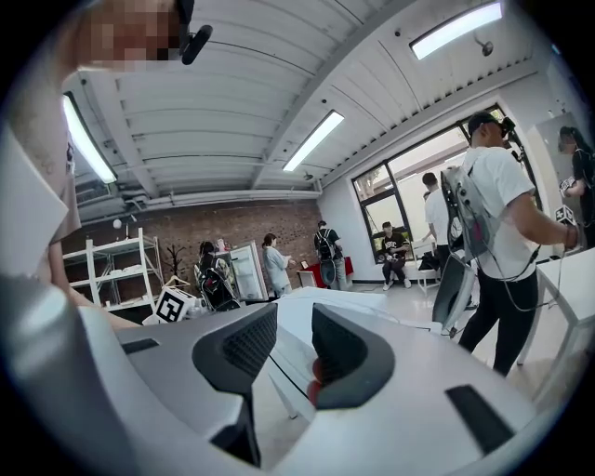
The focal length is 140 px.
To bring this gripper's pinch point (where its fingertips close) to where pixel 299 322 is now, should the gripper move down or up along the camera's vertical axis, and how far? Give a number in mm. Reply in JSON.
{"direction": "down", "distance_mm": 231}

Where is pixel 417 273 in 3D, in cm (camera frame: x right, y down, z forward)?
(223.2, 72.6, 209.0)

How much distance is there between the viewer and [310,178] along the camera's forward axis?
102.66 inches

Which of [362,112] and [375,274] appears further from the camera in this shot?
[375,274]

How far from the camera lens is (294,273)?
3.30 meters

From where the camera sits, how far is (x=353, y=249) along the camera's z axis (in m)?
3.51

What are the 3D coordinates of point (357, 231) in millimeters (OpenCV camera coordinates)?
(1520, -83, 3370)

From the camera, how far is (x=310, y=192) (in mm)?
3520

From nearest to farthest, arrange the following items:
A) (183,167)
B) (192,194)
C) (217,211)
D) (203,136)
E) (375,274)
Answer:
1. (203,136)
2. (183,167)
3. (192,194)
4. (217,211)
5. (375,274)

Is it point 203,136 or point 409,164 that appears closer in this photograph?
point 203,136

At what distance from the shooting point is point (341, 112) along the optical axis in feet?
5.29

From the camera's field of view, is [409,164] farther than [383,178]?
No

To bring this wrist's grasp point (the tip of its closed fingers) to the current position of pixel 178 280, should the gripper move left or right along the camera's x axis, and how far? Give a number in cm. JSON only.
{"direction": "left", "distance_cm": 174.6}

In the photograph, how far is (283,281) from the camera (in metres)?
2.00

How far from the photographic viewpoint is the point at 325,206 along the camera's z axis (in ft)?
13.17

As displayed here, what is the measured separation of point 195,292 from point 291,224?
2.55m

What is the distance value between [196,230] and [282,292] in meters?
1.99

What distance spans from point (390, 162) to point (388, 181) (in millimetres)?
433

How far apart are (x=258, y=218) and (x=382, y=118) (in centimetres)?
309.5

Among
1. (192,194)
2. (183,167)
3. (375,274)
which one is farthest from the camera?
(375,274)

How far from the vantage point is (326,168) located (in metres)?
3.27

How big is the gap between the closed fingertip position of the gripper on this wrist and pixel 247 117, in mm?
2074

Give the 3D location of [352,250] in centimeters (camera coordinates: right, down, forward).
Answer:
(146.9, 42.3, 353.8)

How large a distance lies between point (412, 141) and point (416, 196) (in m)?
1.09

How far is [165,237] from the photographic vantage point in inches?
80.94

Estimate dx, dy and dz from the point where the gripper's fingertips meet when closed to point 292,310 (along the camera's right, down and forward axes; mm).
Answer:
(-9, 249, 420)

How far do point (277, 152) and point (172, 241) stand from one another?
242.6 cm
